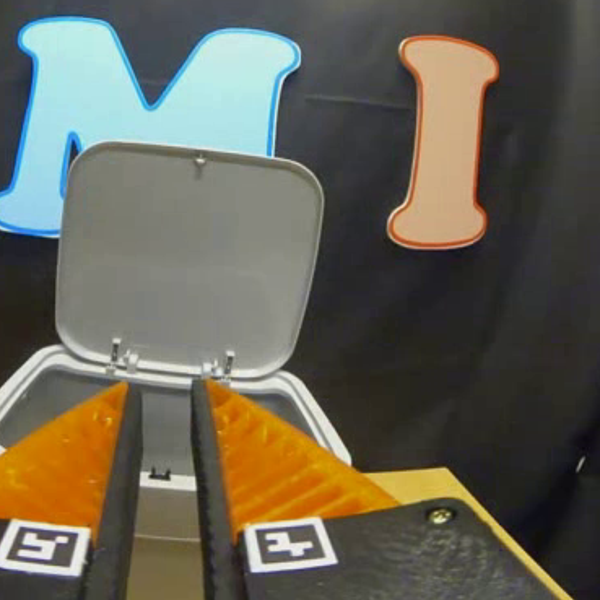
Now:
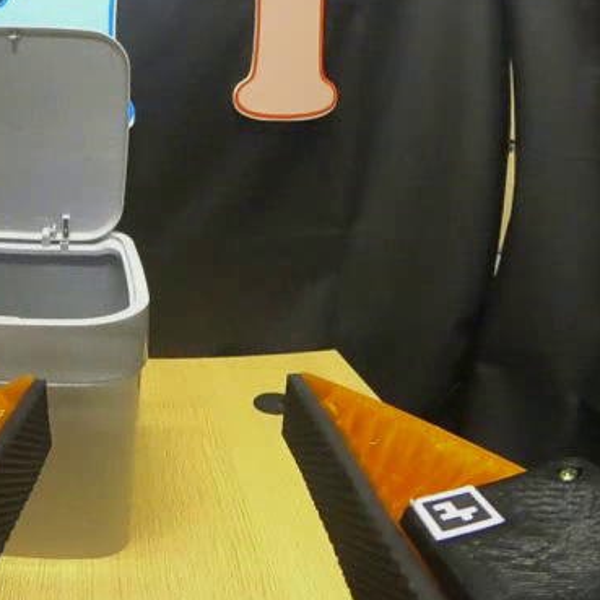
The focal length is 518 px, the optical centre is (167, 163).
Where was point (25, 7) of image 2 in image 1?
[180, 114]
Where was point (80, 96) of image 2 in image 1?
[265, 231]
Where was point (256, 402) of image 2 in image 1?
hidden
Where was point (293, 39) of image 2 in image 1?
[450, 164]
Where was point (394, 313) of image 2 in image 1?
[509, 436]
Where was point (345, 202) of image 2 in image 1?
[481, 327]
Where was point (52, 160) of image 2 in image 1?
[226, 297]
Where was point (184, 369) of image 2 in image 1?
hidden
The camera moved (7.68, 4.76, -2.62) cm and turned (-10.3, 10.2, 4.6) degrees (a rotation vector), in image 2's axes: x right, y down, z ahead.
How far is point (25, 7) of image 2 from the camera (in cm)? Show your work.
Match in image 1: (180, 114)
Lens distortion: too large to triangulate
Depth by eye ≈ 59.4 cm
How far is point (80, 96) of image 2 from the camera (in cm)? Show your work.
Match in image 1: (265, 231)
Lens distortion: too large to triangulate
Depth by eye ≈ 41.1 cm
